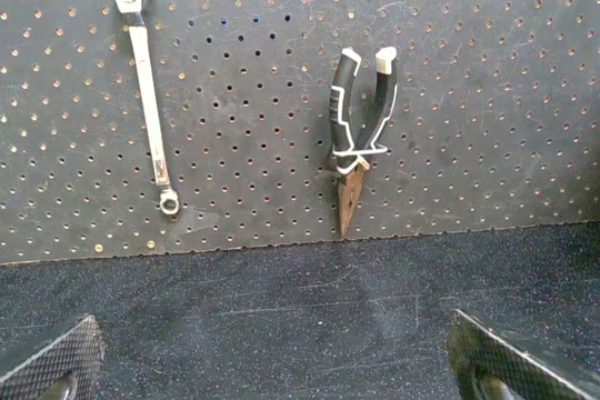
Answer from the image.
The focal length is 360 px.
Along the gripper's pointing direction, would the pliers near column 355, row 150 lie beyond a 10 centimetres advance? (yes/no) yes
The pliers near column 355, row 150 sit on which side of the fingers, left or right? Hmm, right.
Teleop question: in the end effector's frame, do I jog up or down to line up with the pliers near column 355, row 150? The gripper should go down.
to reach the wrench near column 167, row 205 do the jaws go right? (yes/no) no
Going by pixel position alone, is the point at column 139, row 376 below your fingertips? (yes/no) Yes.
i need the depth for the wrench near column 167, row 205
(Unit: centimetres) Its depth is about 35.0 centimetres.
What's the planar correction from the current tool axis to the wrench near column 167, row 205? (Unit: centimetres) Shift 11.0 centimetres left and 8.5 centimetres down.
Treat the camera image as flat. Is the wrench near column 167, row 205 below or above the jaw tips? The wrench near column 167, row 205 appears above the jaw tips in the camera image.
